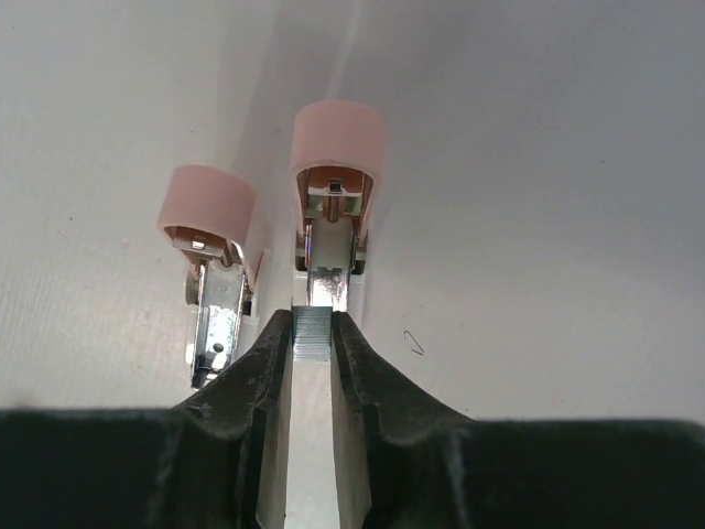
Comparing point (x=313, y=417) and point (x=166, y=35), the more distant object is point (x=313, y=417).
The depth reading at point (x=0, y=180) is 17cm.
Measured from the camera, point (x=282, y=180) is 17cm away.
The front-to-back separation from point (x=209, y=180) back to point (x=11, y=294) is 7cm.
